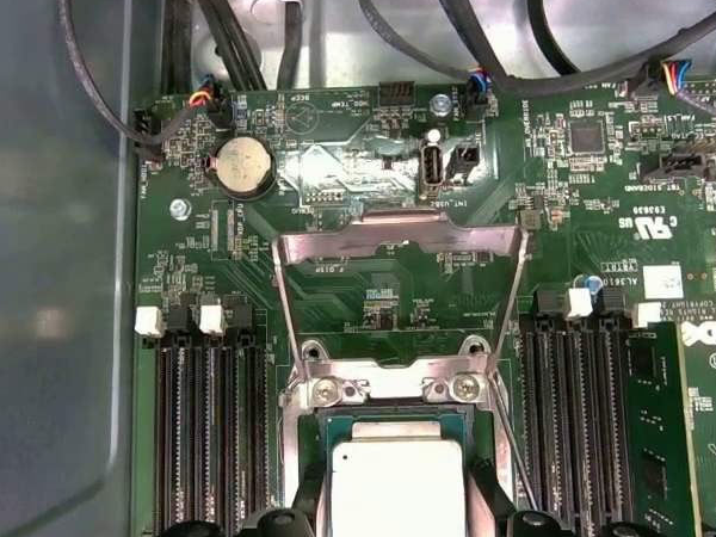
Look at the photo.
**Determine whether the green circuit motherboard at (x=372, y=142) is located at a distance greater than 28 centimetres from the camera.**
Nope

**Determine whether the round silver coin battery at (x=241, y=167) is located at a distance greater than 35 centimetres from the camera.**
Nope

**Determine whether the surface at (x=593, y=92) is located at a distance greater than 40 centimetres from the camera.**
Nope

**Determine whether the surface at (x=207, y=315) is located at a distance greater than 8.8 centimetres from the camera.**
Yep

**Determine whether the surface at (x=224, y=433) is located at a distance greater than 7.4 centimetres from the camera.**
Yep

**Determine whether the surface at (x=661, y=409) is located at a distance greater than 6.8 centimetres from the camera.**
Yep

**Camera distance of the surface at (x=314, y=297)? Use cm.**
The surface at (x=314, y=297) has a depth from the camera of 16.4 centimetres.

